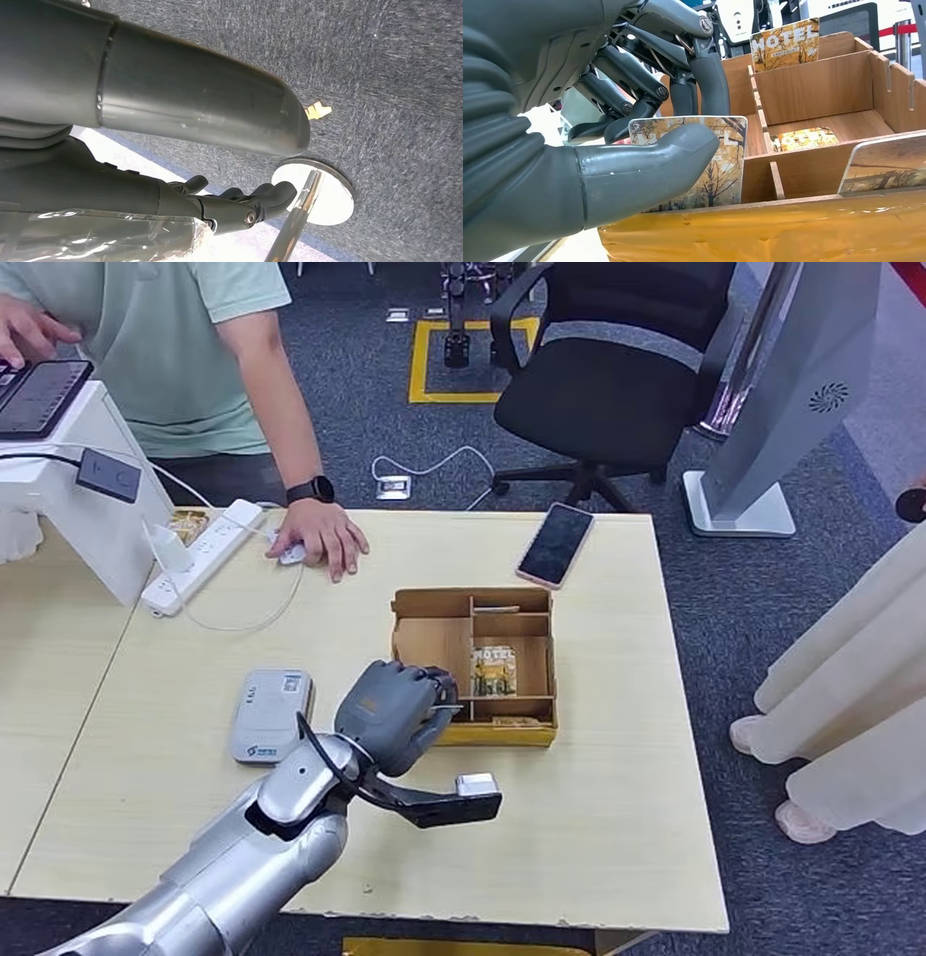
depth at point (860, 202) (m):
0.087
